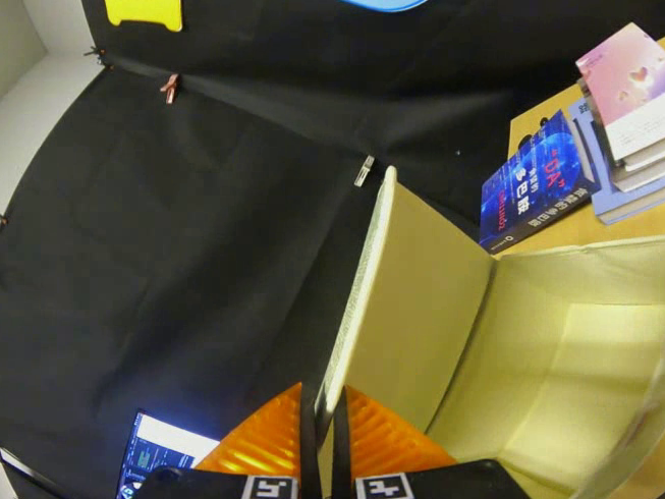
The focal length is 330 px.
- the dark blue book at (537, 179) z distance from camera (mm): 448
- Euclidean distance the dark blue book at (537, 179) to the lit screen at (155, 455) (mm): 1125
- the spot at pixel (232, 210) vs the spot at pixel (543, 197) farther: spot at pixel (232, 210)
